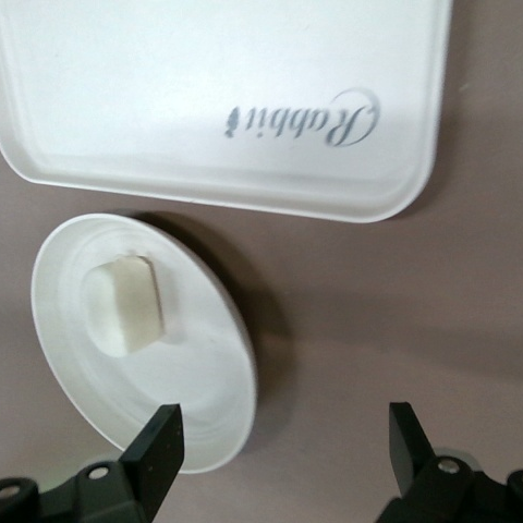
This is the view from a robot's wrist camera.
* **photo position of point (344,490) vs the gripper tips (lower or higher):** Lower.
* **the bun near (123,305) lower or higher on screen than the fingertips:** Higher.
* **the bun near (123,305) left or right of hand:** Left.
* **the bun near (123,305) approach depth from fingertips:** 11.7 cm.
